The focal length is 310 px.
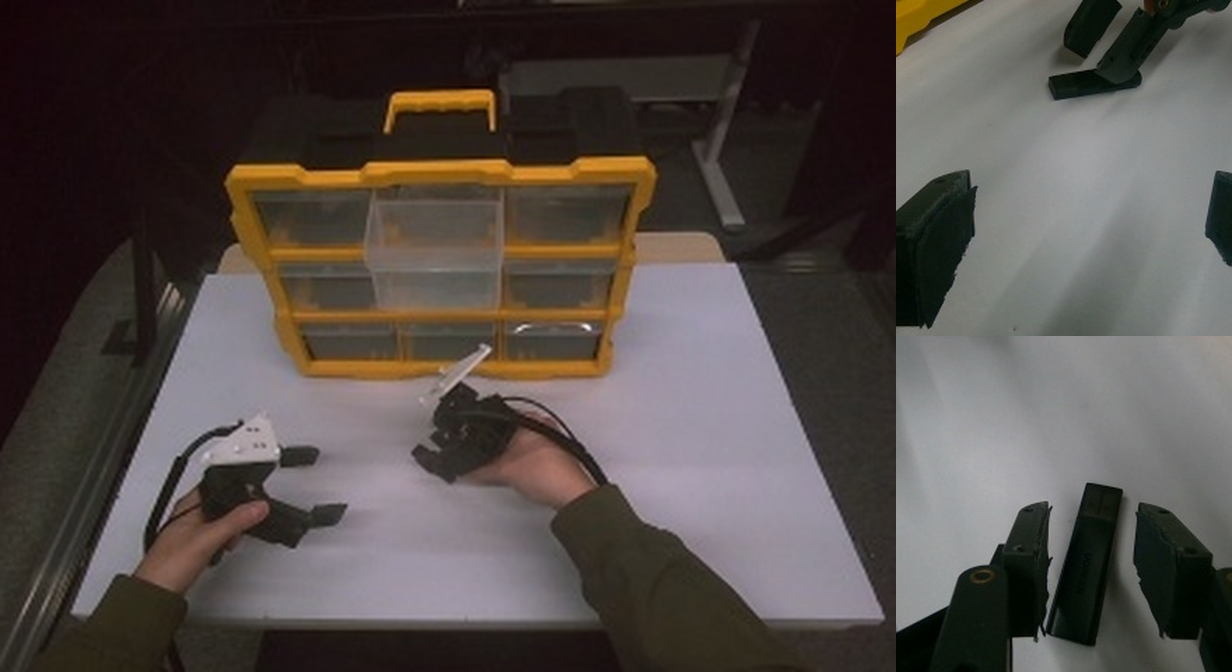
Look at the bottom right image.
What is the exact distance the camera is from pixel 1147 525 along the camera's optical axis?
0.087 metres

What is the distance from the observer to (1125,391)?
152mm

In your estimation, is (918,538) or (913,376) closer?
(918,538)

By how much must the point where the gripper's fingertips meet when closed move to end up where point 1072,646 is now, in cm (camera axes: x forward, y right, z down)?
(0.1, -0.5, 4.7)

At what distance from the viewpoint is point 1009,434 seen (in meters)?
0.149

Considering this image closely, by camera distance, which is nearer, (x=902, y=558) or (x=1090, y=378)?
(x=902, y=558)

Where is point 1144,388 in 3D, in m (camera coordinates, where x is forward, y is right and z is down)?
(0.152, 0.040, -0.058)

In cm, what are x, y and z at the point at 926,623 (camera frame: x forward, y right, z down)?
(6.0, -2.7, 2.4)

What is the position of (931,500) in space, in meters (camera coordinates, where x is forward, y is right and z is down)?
(0.140, -0.061, -0.002)

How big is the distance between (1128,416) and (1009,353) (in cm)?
7.7

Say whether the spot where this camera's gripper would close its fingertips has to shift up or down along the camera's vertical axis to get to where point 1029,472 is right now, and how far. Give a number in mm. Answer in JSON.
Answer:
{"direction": "up", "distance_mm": 21}

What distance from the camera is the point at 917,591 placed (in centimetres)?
12.6

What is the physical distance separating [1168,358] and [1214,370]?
0.92 inches

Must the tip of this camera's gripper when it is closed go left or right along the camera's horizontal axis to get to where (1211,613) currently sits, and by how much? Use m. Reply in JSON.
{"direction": "right", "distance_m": 0.024}

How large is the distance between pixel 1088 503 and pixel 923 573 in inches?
3.02

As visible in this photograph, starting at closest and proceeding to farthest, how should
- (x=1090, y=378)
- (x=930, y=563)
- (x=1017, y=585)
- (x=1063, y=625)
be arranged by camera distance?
(x=1017, y=585)
(x=1063, y=625)
(x=930, y=563)
(x=1090, y=378)

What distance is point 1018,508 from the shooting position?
0.443 feet

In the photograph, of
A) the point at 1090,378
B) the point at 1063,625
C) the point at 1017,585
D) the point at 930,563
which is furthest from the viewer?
the point at 1090,378

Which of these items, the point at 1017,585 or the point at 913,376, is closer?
the point at 1017,585

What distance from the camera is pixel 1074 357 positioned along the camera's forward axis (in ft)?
0.535

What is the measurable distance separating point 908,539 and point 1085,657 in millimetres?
90

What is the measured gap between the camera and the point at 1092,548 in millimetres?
108

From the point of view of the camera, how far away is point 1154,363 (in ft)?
0.515

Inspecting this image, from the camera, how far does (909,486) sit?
0.473ft

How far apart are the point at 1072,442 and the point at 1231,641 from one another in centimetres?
10.8

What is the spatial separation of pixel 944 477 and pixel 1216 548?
0.123m

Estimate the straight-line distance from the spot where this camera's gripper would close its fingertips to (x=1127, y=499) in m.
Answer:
0.029
